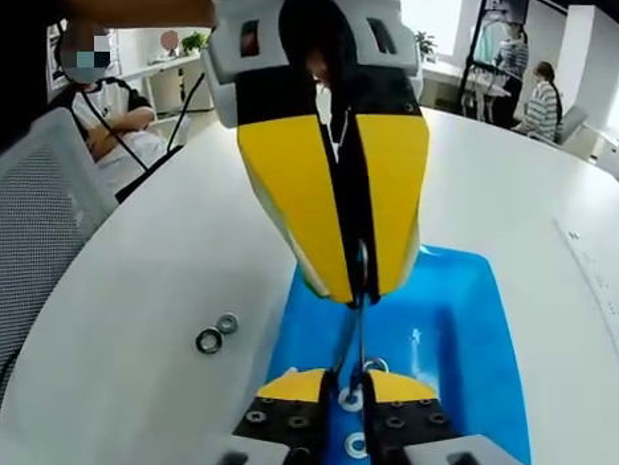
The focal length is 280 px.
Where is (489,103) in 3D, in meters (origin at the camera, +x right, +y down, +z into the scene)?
(1.409, -1.077, 1.750)

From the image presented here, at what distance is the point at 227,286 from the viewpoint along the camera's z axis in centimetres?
20.9

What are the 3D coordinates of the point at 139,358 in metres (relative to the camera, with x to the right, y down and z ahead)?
(-0.123, 0.085, 0.157)

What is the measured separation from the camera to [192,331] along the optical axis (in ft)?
0.582

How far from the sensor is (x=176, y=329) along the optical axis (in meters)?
0.178

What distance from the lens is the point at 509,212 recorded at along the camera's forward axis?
29.2cm

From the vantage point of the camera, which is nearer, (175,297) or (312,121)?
(312,121)

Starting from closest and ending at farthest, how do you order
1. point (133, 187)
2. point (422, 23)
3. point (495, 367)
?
point (495, 367), point (133, 187), point (422, 23)

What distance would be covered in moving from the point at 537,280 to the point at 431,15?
4173mm

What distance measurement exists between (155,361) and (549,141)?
217.0 centimetres

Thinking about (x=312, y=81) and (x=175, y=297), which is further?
(x=175, y=297)

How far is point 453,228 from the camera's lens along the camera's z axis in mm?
265

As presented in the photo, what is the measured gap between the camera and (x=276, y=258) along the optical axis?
23.2 cm

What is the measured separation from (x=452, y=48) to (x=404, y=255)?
4277 millimetres

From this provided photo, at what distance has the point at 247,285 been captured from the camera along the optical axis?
21.1 cm

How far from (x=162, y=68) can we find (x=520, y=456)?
323.8 centimetres

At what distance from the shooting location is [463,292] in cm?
17.0
